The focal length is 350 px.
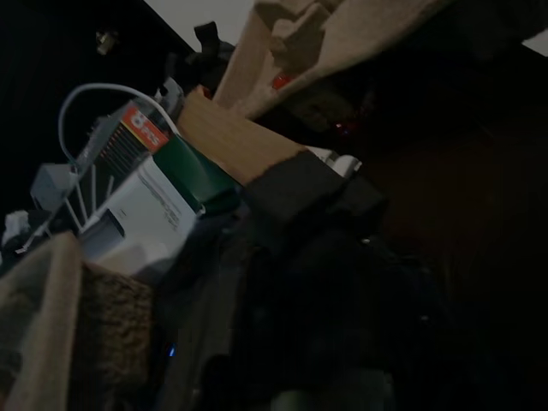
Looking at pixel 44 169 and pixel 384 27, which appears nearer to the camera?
pixel 384 27

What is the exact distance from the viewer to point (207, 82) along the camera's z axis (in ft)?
1.221

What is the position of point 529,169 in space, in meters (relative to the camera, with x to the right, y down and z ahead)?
(0.101, -0.014, 0.139)

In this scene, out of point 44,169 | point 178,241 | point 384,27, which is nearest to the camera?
point 178,241

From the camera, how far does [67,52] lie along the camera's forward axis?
2.897ft

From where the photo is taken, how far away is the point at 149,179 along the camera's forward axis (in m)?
0.166

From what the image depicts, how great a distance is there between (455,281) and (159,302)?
0.358ft

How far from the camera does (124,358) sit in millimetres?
115

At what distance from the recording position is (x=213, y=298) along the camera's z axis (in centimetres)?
7.2

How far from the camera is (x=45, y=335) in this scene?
101 mm

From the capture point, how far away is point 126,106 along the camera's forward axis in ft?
0.856

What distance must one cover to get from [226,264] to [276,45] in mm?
304

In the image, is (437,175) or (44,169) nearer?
(437,175)

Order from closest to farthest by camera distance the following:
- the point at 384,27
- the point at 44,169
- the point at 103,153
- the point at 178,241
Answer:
1. the point at 178,241
2. the point at 384,27
3. the point at 103,153
4. the point at 44,169

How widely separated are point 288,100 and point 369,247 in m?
0.176

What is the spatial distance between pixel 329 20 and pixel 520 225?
19.7 centimetres

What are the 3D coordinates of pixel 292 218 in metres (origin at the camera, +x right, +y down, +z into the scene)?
(0.004, 0.004, 0.100)

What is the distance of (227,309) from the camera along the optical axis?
6.8 centimetres

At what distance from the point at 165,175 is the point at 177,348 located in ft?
0.351

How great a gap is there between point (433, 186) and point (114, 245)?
162 mm

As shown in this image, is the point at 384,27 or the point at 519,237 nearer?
the point at 519,237

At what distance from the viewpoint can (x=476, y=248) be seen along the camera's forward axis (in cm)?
13.4

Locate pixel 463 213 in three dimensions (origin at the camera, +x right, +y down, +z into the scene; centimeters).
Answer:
(7.8, 0.4, 14.6)
